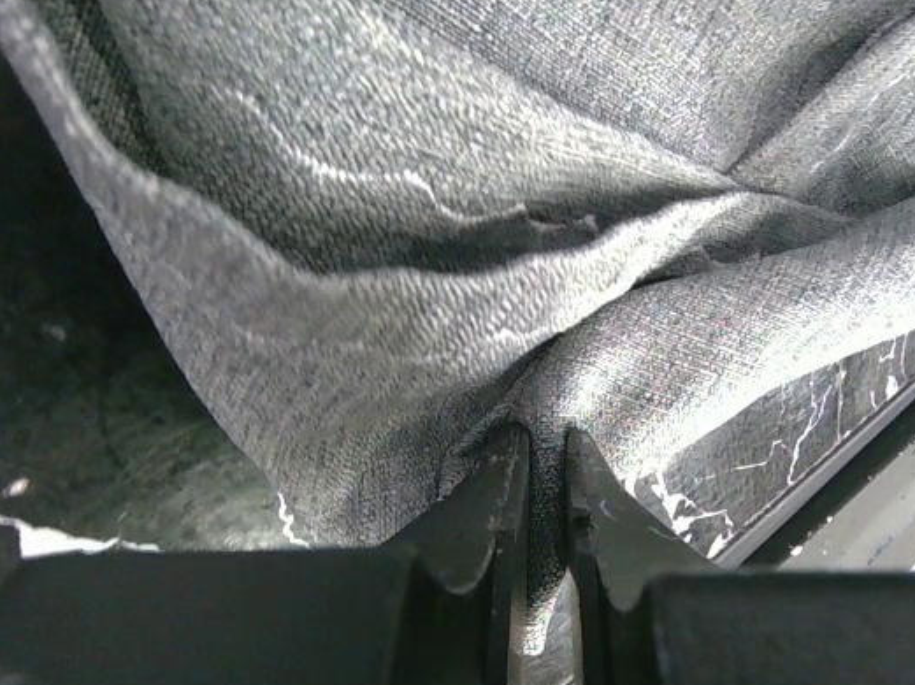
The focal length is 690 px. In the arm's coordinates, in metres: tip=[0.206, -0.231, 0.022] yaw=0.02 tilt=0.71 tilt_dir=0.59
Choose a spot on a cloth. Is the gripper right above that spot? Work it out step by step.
Cloth: at (427, 183)
Spot straight below the gripper: (516, 410)
Offset right in the picture ≈ -0.023 m
Offset up in the picture ≈ 0.058 m
Picture right, in the arm's axes = (cos(yaw), sin(yaw)) = (cos(0.02), sin(0.02)) = (1.000, 0.020)
Picture up, in the arm's axes = (-sin(yaw), cos(yaw)) = (-0.020, 1.000)
Move = offset right × picture right + offset up × picture up = -0.023 × (1.000, 0.020) + 0.058 × (-0.020, 1.000) = (-0.024, 0.058) m
Goal = tip + move = (0.206, -0.231) + (-0.024, 0.058) = (0.182, -0.173) m
Length of the move = √((-0.024)² + 0.058²) = 0.063 m
Lined up (within 0.02 m)? 0.063 ≥ 0.02, so no
